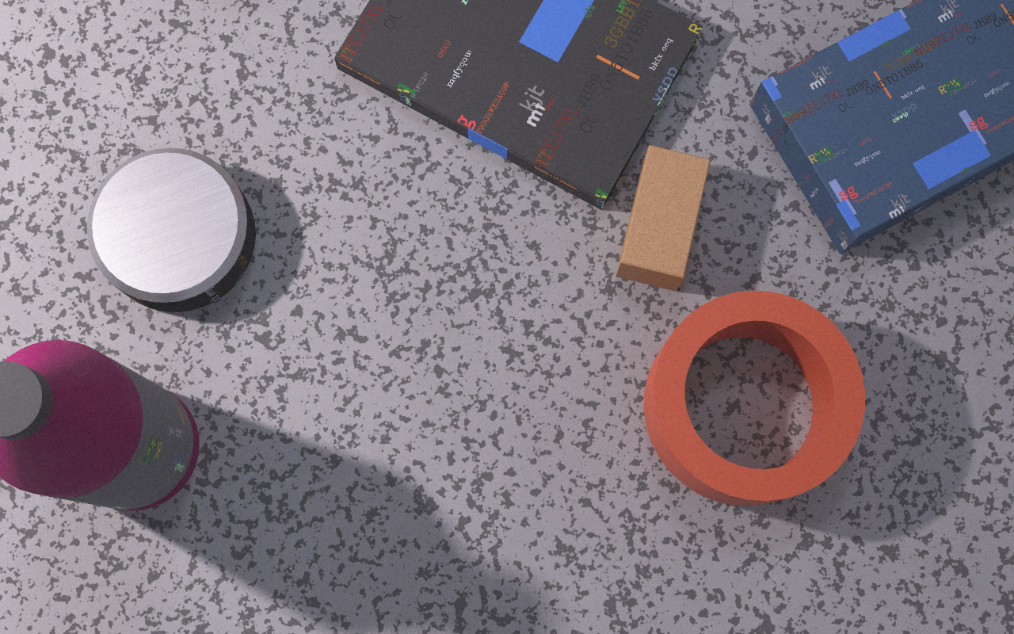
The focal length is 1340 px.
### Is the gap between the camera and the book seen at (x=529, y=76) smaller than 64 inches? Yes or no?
yes

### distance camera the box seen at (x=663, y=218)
approximately 28.0 inches

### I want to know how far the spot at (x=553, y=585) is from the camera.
approximately 27.9 inches

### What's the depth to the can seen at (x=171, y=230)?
approximately 27.9 inches

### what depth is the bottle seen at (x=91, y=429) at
approximately 22.3 inches

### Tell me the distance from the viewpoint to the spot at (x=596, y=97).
approximately 29.2 inches

